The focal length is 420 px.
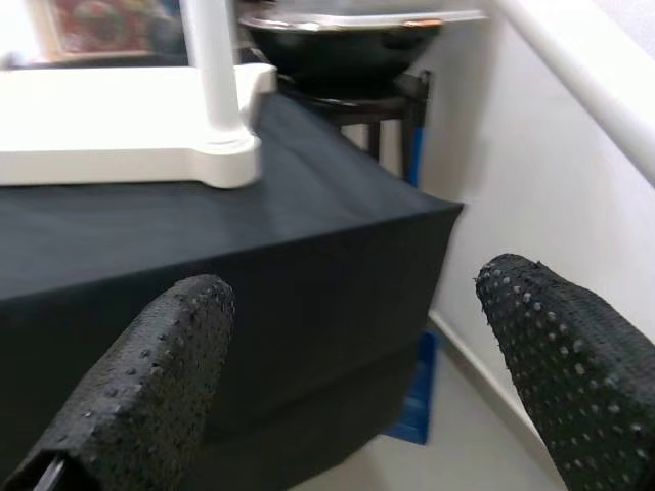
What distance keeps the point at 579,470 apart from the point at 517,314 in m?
0.03

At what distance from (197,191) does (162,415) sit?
33.5 cm

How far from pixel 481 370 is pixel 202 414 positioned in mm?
1035

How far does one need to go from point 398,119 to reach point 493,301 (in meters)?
0.78

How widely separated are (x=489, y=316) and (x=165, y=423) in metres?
0.07

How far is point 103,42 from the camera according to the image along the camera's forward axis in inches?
37.49

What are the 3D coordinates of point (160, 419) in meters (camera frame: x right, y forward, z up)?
(-0.027, 0.065, -0.028)

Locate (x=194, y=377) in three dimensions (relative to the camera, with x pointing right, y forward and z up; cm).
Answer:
(-2.5, 7.7, -2.5)

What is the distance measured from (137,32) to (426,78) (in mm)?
674

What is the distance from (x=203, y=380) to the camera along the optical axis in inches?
3.18

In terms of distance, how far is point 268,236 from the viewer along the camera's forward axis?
316 millimetres

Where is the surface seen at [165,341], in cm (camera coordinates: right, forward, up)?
(-2.7, 6.8, -1.6)

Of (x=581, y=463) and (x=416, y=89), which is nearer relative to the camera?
(x=581, y=463)

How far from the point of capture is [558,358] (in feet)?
0.23

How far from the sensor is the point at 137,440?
6.0 cm

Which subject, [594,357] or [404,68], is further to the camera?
[404,68]

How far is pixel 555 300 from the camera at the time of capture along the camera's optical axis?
0.08 metres

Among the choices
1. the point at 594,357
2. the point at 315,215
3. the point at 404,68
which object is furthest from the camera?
the point at 404,68

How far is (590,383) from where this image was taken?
64mm

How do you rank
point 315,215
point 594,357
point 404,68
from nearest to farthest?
1. point 594,357
2. point 315,215
3. point 404,68

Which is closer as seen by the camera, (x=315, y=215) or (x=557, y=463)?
(x=557, y=463)

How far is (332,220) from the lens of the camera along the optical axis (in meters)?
0.34

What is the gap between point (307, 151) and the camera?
0.46 m
